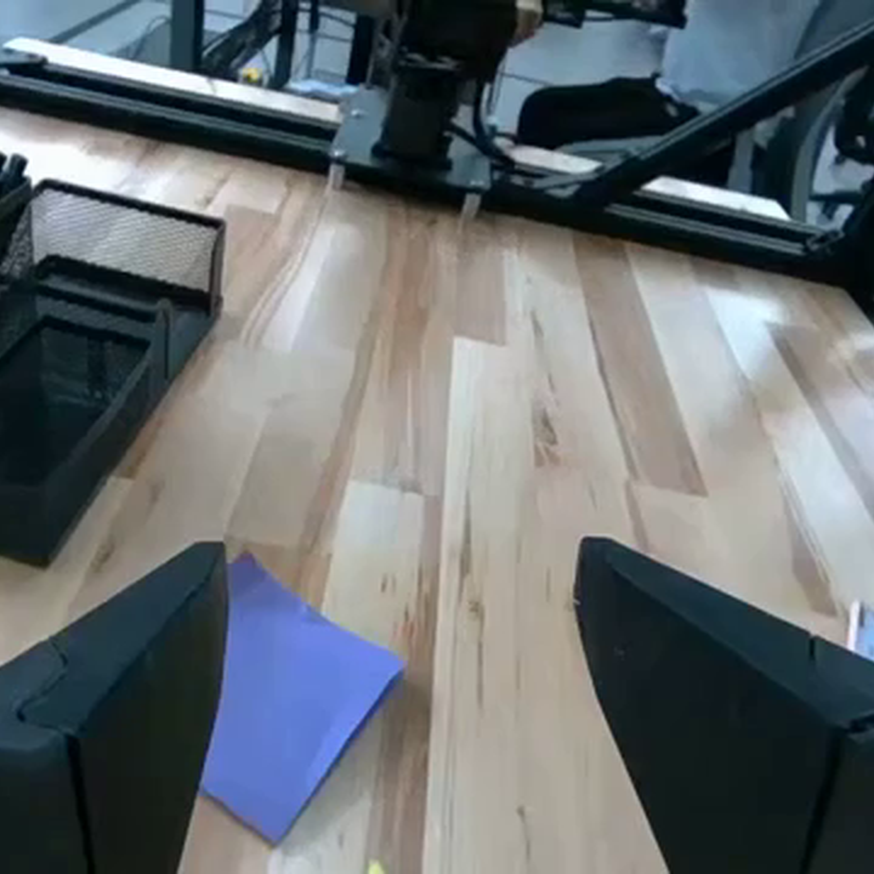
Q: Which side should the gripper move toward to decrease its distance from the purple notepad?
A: left
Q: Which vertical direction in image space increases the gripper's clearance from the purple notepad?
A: up
